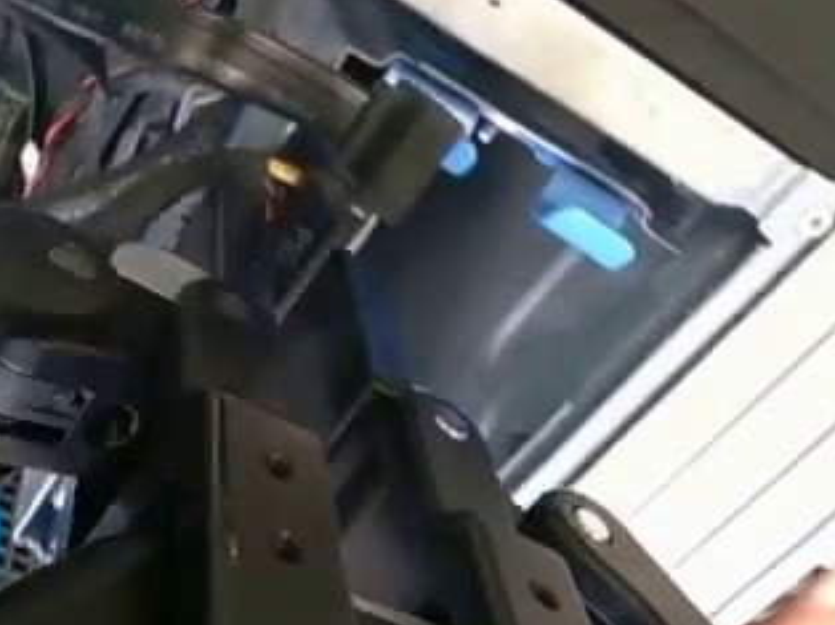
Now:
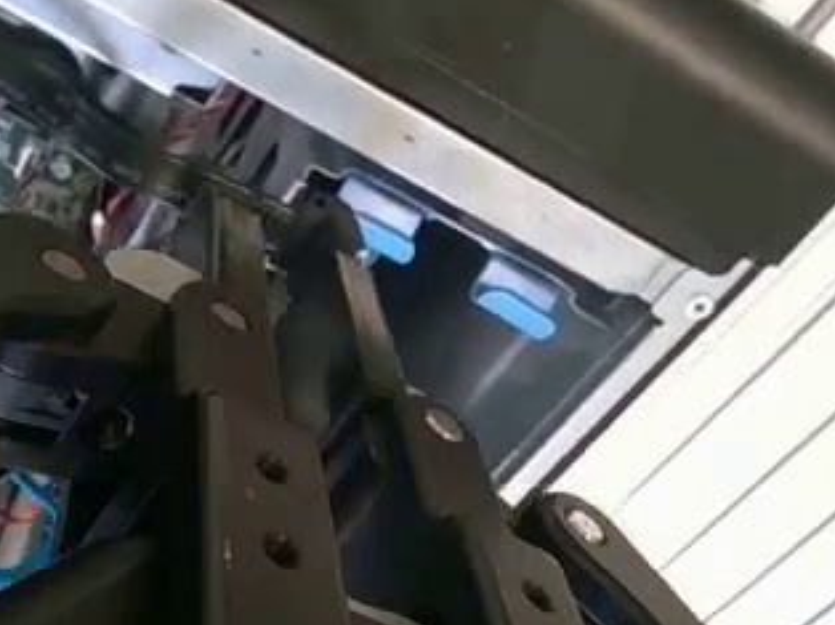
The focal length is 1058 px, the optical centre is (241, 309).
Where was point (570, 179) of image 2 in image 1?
[689, 58]
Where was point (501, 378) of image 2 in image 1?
[529, 324]
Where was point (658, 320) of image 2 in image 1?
[764, 239]
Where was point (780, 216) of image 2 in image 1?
out of view
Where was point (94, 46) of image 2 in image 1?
out of view
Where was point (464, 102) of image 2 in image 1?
out of view
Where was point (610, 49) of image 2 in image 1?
out of view
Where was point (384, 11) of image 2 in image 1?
out of view
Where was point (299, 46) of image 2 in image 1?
out of view
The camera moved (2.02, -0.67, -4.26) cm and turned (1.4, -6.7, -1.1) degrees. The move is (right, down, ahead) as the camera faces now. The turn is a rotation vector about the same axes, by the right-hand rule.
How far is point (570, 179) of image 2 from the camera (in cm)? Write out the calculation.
Match in image 1: (689, 58)
Lens distortion: small
Corrected for the turn = (689, 58) rotated by (-1.4, 6.7, 1.1) degrees = (845, 81)
Parallax in x = 845 - 570 = 275 px
Pixels from centre = 845 - 241 = 604 px
Depth = (focal length * move right - pixels from centre * move ahead) / parallax = (1058 * 2.02 - 604 * (-4.26)) / 275 = (2137.16 - (-2573.04)) / 275 = 4710.2 / 275 = 17.1 cm
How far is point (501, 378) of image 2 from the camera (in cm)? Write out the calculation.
Match in image 1: (529, 324)
Lens distortion: small
Corrected for the turn = (529, 324) rotated by (-1.4, 6.7, 1.1) degrees = (667, 358)
Parallax in x = 667 - 501 = 166 px
Pixels from centre = 667 - 241 = 426 px
Depth = (focal length * move right - pixels from centre * move ahead) / parallax = (1058 * 2.02 - 426 * (-4.26)) / 166 = (2137.16 - (-1814.76)) / 166 = 3951.92 / 166 = 23.8 cm
